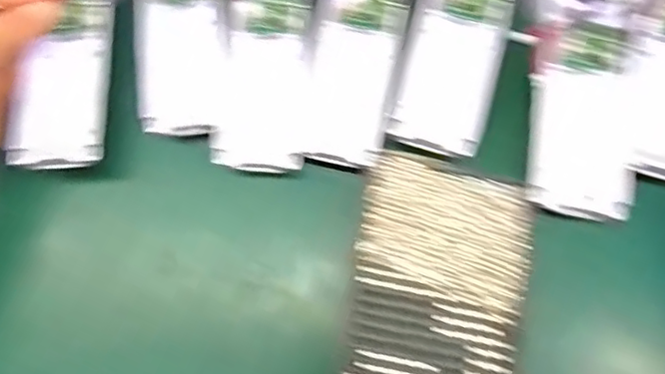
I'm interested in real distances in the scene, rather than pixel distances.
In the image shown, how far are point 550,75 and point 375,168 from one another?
0.111 metres

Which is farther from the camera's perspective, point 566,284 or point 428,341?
point 566,284

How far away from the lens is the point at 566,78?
342mm

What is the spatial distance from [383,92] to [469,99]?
47 mm

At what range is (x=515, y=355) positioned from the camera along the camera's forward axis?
0.321 metres

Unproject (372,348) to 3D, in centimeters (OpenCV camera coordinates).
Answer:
(1.9, 8.0, 32.3)

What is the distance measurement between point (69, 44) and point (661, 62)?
0.334 metres

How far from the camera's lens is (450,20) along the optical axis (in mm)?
346

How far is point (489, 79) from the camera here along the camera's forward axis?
338 mm

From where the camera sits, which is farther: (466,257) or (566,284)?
(566,284)

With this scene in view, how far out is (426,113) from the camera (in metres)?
0.334

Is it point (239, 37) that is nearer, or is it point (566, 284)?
point (239, 37)

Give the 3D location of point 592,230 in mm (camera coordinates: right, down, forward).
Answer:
(182, 28, 451)

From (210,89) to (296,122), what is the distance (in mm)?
54

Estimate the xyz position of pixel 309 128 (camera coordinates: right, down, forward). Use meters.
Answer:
(-0.014, -0.034, 0.332)

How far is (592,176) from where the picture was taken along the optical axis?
0.328 meters

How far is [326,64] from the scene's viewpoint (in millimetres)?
341

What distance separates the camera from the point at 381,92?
0.336 metres

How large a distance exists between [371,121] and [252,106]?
0.068m

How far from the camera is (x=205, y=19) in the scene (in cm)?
34.5

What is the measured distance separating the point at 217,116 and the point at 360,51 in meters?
0.091
